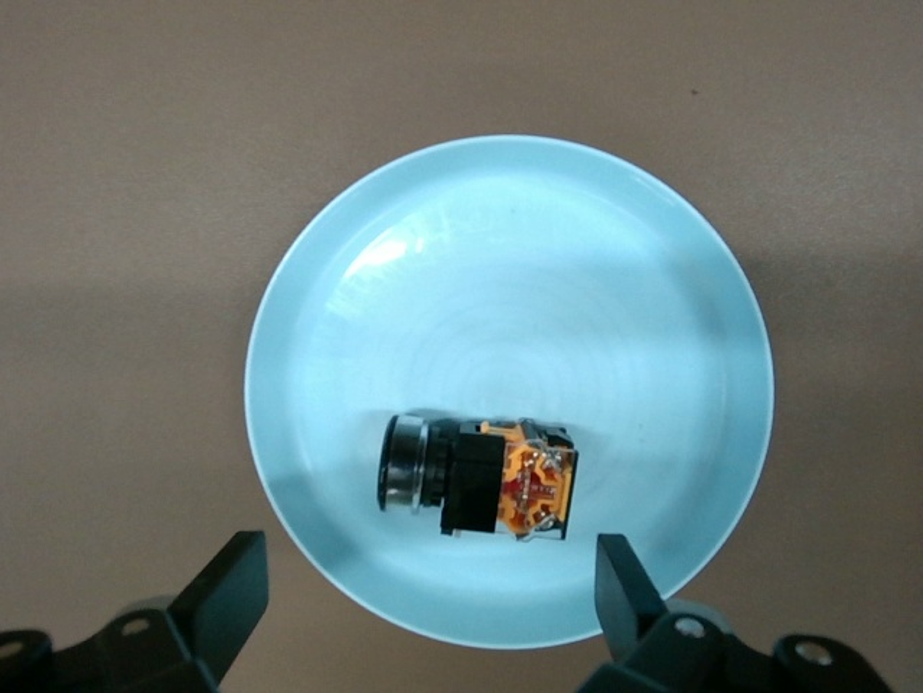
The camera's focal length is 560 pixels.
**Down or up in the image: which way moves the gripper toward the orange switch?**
up

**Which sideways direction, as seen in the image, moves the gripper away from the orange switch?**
left

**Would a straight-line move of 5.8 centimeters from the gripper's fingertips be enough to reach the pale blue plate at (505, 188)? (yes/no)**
No.

